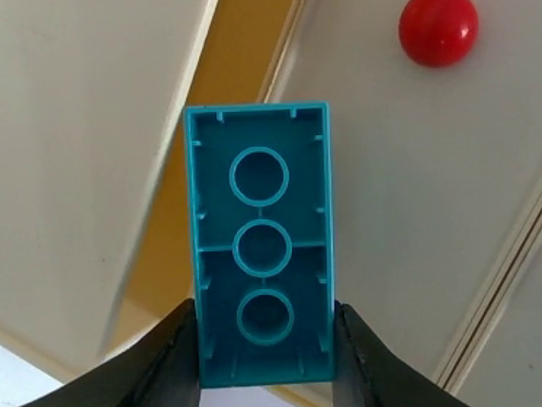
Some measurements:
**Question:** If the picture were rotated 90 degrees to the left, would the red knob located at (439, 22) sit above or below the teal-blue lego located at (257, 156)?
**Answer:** above

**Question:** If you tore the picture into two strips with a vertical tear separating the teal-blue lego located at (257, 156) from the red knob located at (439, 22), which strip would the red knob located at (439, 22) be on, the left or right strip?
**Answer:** right

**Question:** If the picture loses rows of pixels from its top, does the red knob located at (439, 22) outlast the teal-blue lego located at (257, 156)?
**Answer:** no

